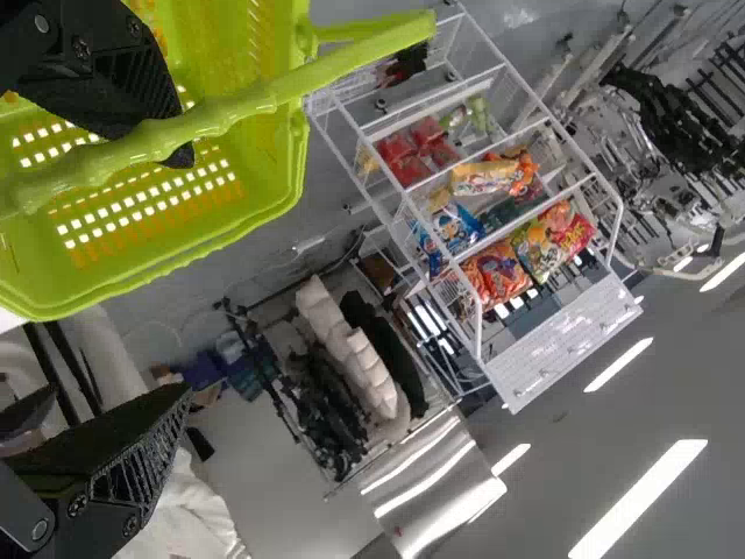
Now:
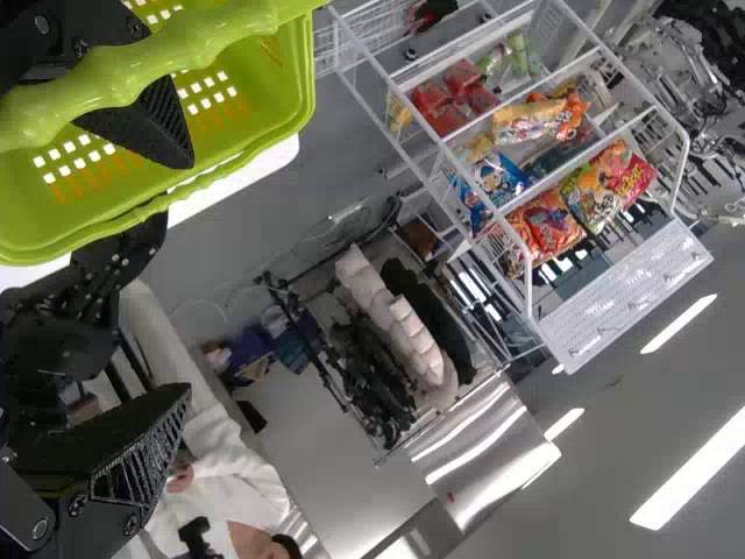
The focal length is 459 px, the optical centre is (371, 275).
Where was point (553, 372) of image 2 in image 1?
[502, 407]
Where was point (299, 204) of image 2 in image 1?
[264, 234]
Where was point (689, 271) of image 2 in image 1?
[622, 322]
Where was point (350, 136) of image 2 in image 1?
[318, 173]
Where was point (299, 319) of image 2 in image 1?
[256, 346]
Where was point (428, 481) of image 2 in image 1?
[377, 515]
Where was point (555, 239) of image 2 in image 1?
[505, 286]
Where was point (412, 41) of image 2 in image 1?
[382, 93]
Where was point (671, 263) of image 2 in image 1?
[606, 313]
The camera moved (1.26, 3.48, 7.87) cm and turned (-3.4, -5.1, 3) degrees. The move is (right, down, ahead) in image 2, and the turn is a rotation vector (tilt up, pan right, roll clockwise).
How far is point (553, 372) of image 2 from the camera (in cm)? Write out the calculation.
In image 1: (502, 407)
Lens distortion: small
With the camera's turn undone = (502, 407) rotated by (3.4, 5.1, -3) degrees = (551, 373)
Shift in x = 551 - 553 = -2 px, too small to triangulate
Depth by eye ~ 755.5 cm
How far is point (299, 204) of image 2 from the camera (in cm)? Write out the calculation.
In image 1: (264, 234)
Lens distortion: small
With the camera's turn undone = (264, 234) rotated by (3.4, 5.1, -3) degrees = (303, 212)
Shift in y = 212 - 204 = 8 px, too small to triangulate
Depth by eye ~ 280.9 cm
